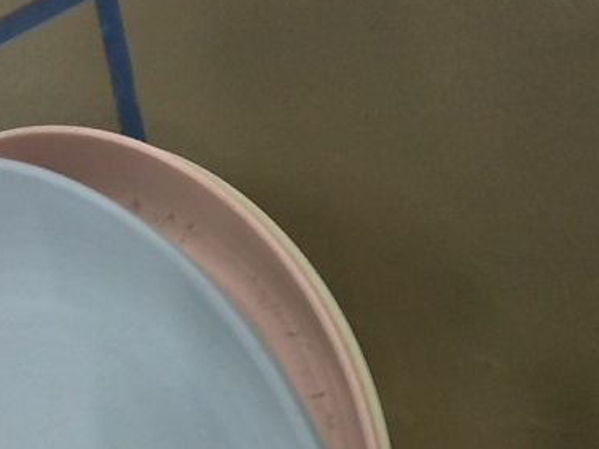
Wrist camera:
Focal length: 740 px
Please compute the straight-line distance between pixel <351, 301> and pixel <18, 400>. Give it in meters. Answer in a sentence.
Between pixel <351, 301> and pixel <18, 400>, the distance is 0.102m.
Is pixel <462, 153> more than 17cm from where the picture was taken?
yes
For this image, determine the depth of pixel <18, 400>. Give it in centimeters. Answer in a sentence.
The estimated depth of pixel <18, 400> from the camera is 20.1cm.
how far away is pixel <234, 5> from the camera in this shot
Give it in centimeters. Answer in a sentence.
Along the camera's viewing axis, pixel <234, 5> is 25.3cm out.
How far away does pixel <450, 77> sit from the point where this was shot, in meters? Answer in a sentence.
The z-distance from the camera to pixel <450, 77> is 0.222m.
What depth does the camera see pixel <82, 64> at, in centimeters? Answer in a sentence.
Pixel <82, 64> is at a depth of 28.0cm.
